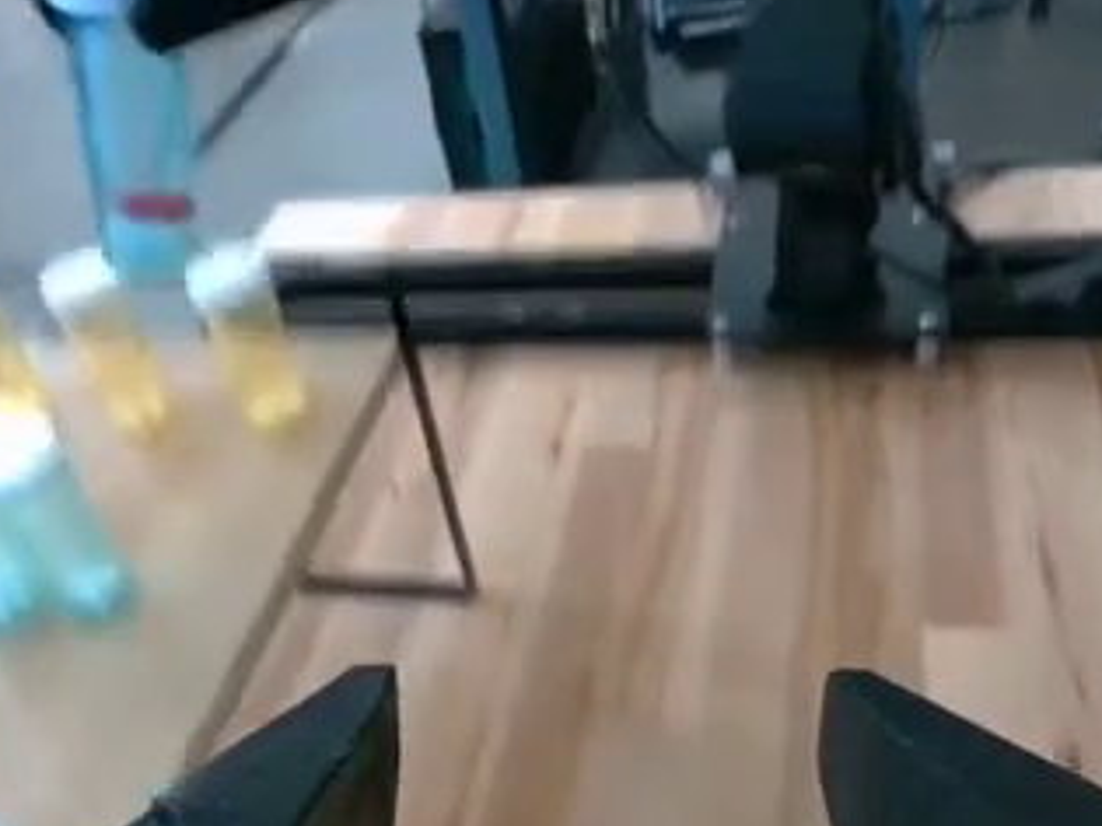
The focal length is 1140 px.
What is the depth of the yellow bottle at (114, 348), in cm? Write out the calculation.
Real size ≈ 6.6 cm
Edges: (62, 258), (159, 424)
Size in pixels = √((159 − 62)² + (424 − 258)²) = 192 px
Distance = focal length × real size ÷ size in pixels = 1140 × 6.6 ÷ 192 = 39.2 cm
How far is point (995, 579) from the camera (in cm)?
48.4
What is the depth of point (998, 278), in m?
0.601
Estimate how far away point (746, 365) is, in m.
0.619
